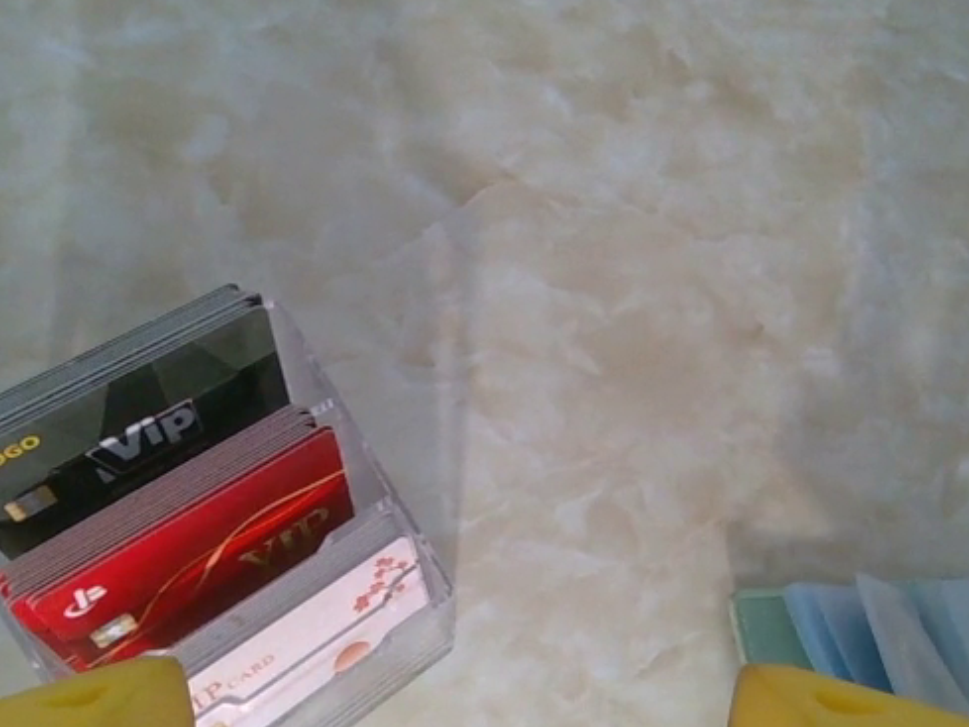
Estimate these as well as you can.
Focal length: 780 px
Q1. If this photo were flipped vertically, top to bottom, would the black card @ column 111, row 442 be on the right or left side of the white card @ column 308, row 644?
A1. Left.

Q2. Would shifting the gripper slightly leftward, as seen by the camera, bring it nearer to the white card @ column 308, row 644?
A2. Yes.

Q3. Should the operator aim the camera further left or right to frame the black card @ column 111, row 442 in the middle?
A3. Left.

